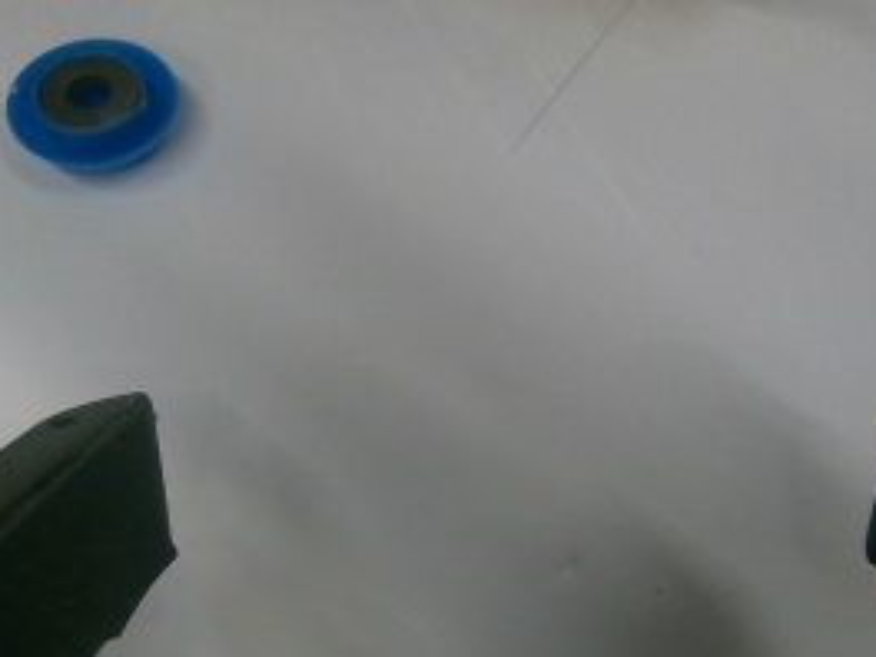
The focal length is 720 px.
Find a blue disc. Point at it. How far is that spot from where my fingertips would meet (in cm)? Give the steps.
Where the fingertips would meet: at (512, 453), depth ≈ 11.2 cm
Blue disc: at (94, 94), depth ≈ 12.8 cm
Forward = object depth - fingertip depth = 12.8 - 11.2 = 1.6 cm
Right of the fingertips ≈ -7.4 cm
Down from the fingertips ≈ -6.3 cm
Distance = √(forward² + right² + down²) = √(1.6² + (-7.4)² + (-6.3)²) = 9.8 cm
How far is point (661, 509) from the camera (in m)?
0.12
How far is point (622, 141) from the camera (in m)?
0.14
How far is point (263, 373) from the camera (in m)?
0.12
